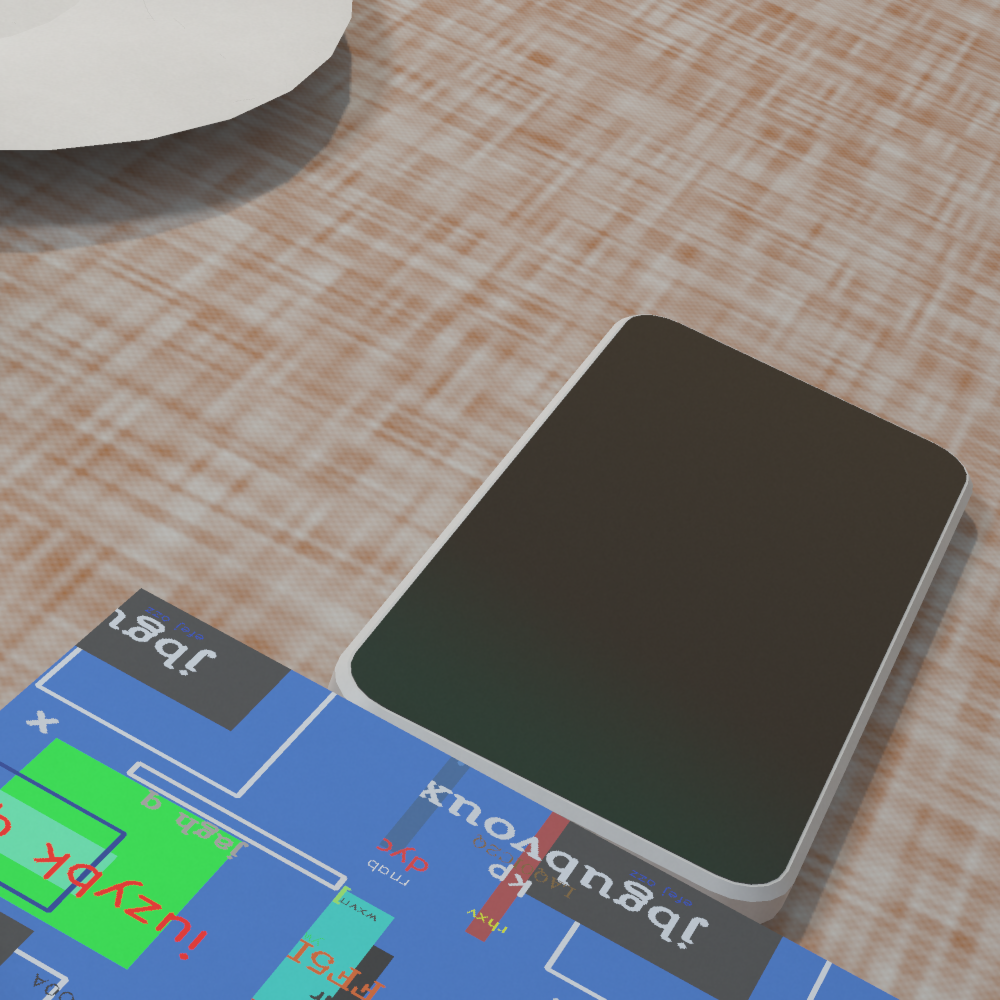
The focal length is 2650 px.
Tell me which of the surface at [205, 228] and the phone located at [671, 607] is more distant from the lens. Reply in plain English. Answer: Looking at the surface at [205, 228] and the phone located at [671, 607], the one further back is the surface at [205, 228].
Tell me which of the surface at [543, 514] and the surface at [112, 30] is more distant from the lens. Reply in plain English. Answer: Looking at the surface at [543, 514] and the surface at [112, 30], the one further back is the surface at [112, 30].
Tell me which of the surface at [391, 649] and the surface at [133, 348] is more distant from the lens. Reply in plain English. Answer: Looking at the surface at [391, 649] and the surface at [133, 348], the one further back is the surface at [133, 348].
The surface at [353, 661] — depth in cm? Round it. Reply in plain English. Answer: From the viewpoint of this photo, the surface at [353, 661] is 40 cm away.
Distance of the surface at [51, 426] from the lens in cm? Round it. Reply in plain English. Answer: From the viewpoint of this photo, the surface at [51, 426] is 44 cm away.
